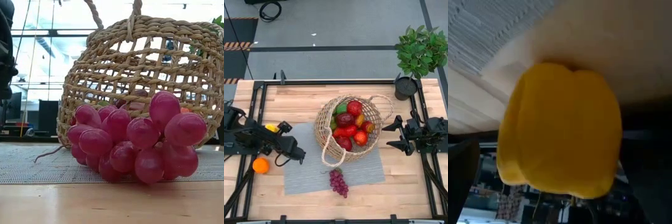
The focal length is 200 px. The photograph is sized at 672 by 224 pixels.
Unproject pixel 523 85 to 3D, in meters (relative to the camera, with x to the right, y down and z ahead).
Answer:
(-0.021, -0.015, 0.116)

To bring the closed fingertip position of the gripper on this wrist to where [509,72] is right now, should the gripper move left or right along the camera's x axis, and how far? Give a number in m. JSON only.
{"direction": "left", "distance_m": 0.035}

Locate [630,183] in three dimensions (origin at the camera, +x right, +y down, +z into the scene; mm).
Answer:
(34, 35, 102)

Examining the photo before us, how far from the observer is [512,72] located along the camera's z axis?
0.150 metres

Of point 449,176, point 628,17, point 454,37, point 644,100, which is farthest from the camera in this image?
point 644,100

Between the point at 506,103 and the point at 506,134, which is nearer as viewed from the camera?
the point at 506,134

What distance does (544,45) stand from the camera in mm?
120

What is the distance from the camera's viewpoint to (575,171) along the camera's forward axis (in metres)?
0.100

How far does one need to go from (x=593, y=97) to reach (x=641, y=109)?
0.250 feet

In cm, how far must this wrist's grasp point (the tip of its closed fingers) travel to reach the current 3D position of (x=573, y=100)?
2.9

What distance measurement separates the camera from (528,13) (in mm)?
101

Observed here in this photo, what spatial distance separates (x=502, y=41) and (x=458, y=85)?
0.278 feet

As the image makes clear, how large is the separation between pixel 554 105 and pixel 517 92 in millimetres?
24

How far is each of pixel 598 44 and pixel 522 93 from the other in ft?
0.165

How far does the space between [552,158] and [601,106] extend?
0.131ft

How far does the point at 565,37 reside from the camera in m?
0.112

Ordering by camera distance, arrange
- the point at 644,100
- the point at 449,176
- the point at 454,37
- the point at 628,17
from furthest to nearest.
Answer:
the point at 644,100 → the point at 454,37 → the point at 628,17 → the point at 449,176

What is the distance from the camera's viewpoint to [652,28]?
10.0 centimetres

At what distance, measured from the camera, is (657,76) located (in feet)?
0.436

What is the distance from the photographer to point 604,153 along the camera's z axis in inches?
4.18

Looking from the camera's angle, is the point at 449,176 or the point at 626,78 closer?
the point at 449,176

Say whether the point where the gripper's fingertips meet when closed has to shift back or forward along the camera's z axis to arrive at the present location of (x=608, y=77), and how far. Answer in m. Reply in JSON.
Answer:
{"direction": "forward", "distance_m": 0.031}

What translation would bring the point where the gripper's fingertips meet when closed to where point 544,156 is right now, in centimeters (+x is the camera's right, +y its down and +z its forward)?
(-0.4, 0.2, -1.0)

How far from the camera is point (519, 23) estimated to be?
107mm

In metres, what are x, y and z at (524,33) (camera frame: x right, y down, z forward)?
(-0.020, -0.045, 0.113)

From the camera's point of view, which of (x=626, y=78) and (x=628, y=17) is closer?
(x=628, y=17)

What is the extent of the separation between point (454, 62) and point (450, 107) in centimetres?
10.8
